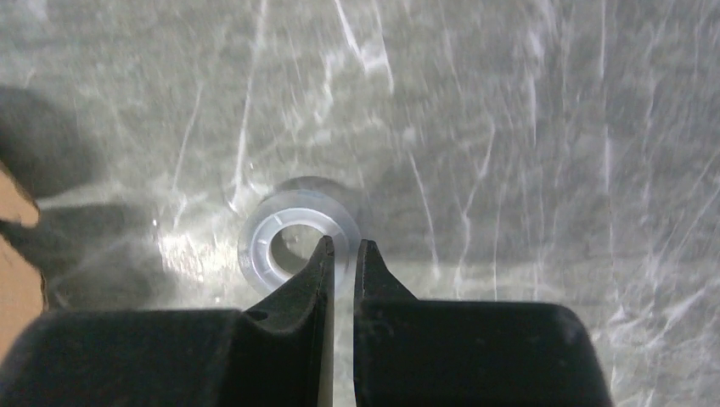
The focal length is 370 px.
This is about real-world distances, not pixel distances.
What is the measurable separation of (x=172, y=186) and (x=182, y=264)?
0.117 ft

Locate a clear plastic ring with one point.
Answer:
(280, 233)

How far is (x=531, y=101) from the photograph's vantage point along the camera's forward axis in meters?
0.14

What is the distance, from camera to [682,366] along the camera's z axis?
173 mm

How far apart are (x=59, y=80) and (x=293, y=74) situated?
8.9 cm

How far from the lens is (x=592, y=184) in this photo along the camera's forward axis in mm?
146

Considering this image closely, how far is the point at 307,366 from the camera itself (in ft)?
0.17

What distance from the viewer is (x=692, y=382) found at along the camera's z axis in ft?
0.58

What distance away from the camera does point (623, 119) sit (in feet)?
0.45

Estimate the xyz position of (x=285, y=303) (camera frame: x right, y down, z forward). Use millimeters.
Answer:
(-18, 22, 82)

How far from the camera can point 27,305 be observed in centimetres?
13.2

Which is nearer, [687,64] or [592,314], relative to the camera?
[687,64]

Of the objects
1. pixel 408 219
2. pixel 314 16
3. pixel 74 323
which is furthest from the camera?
pixel 408 219

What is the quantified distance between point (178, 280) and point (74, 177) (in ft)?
0.19

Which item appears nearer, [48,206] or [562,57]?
[562,57]

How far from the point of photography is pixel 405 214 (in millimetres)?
151

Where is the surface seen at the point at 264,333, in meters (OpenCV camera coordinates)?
(-0.011, 0.014, 0.038)

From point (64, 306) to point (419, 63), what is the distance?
192 millimetres
